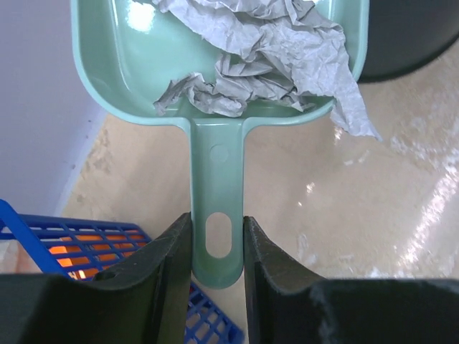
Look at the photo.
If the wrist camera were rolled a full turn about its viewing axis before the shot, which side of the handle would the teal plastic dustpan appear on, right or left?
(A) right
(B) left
B
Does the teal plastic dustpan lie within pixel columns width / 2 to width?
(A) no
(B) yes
A
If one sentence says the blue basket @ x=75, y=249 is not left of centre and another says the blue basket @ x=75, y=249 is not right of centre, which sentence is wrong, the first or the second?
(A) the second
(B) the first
B
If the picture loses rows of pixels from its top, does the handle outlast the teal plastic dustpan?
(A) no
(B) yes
B
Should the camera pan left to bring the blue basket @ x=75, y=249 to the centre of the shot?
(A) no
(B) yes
B
